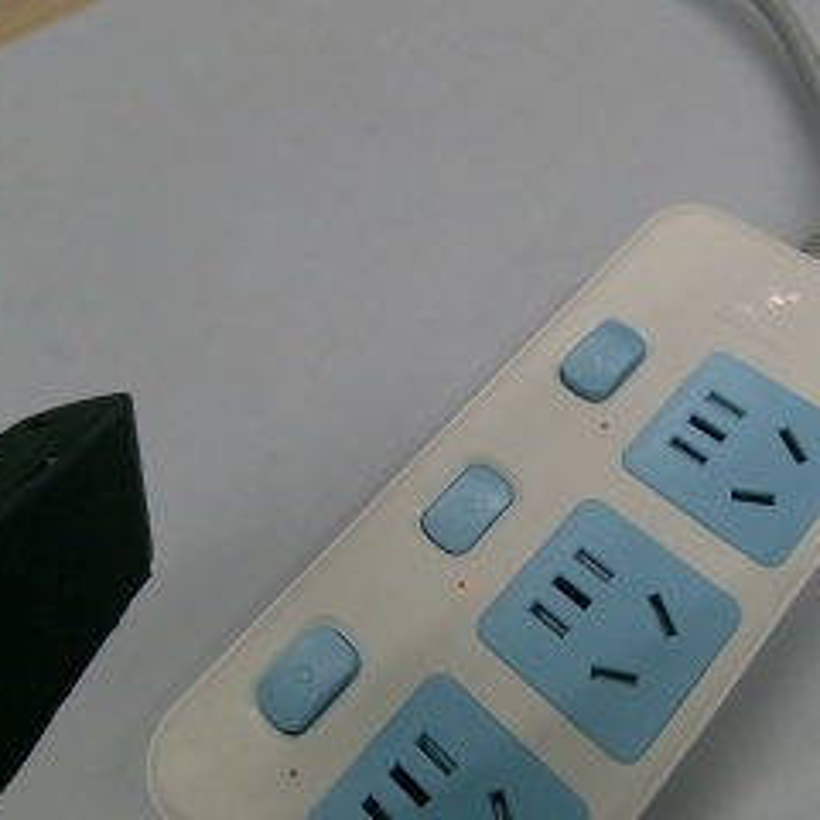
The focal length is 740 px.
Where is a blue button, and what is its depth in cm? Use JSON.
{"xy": [312, 674], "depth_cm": 12.9}
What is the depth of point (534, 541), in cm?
13.7
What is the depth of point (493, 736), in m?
0.122
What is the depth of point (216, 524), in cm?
18.2
